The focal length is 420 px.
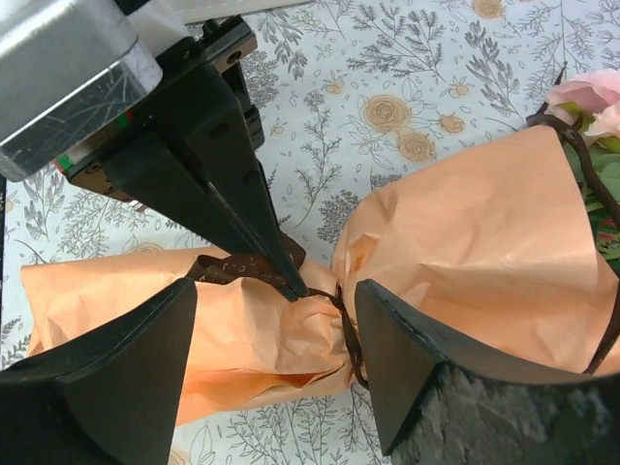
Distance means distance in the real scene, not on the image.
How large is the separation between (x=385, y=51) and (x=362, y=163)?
12.2 cm

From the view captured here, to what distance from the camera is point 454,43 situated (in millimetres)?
397

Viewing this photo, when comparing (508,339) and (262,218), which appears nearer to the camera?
(262,218)

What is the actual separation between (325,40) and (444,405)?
1.275ft

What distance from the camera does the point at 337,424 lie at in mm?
273

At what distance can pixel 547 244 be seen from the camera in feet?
0.649

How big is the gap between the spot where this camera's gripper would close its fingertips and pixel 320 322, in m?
0.109

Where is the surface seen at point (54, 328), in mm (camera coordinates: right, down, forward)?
(-153, 58, 238)

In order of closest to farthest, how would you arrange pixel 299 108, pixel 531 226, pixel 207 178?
pixel 207 178 < pixel 531 226 < pixel 299 108

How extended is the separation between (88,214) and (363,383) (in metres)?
0.251

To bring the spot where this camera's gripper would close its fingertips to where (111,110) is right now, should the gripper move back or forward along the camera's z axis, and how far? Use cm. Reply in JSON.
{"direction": "back", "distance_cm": 5.8}

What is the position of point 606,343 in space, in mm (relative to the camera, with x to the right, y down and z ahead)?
(158, 59, 234)

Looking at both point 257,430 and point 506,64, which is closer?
point 257,430

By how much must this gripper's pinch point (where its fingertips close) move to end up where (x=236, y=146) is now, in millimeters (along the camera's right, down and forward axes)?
(-14, -51, 3)

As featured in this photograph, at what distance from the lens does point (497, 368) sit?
7.4 cm

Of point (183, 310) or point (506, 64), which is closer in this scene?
point (183, 310)

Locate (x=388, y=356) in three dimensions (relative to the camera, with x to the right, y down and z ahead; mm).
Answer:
(20, 32, 109)

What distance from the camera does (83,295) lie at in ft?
0.784

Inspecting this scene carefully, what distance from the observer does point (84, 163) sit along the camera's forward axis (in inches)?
5.14

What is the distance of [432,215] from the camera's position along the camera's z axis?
9.09 inches

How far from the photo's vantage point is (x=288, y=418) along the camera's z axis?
27.4 centimetres

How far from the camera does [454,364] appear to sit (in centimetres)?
7.6

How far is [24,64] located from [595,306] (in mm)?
269

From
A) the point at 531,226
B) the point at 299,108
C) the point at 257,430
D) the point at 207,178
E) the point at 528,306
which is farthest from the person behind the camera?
the point at 299,108

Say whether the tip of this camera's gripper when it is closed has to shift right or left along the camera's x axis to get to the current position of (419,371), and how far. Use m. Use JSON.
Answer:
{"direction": "right", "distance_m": 0.035}

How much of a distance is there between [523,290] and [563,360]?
53mm

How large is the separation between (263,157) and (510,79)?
22.7 cm
